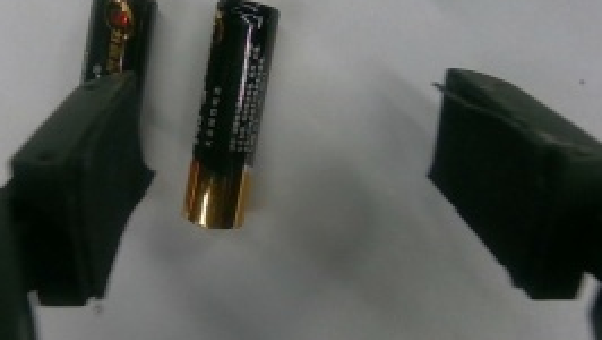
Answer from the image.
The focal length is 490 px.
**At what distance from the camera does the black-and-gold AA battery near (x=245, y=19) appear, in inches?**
Looks like 4.0 inches.

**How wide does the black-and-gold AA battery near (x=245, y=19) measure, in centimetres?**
About 1.3 centimetres across.

